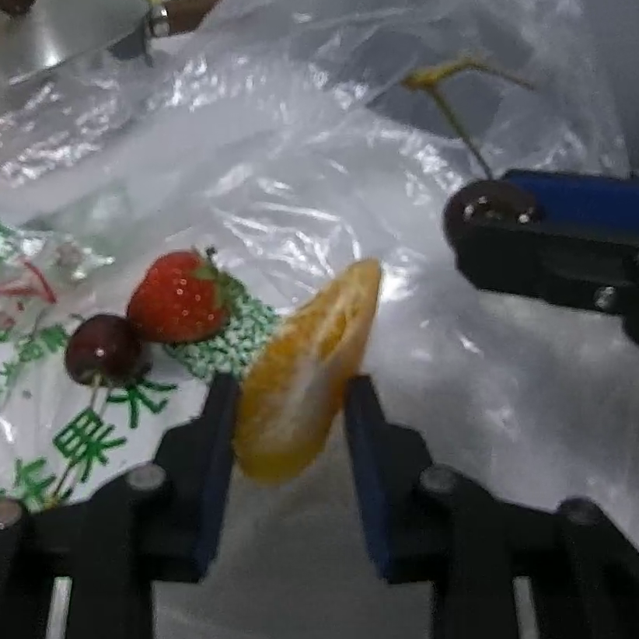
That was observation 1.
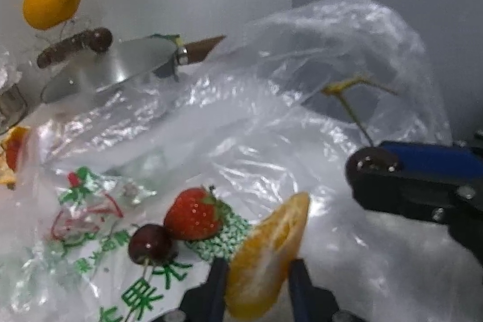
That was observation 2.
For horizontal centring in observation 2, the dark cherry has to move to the right.
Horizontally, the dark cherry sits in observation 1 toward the left.
